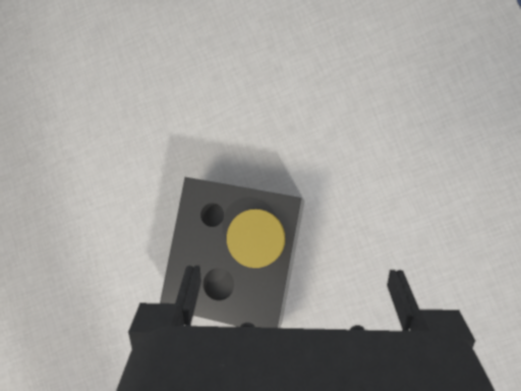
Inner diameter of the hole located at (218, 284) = 3.0 cm
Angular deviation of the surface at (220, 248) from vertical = 90°
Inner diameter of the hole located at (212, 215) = 2.3 cm
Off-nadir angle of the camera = 10°
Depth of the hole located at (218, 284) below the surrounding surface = 1.5 cm
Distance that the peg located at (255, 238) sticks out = 1.1 cm
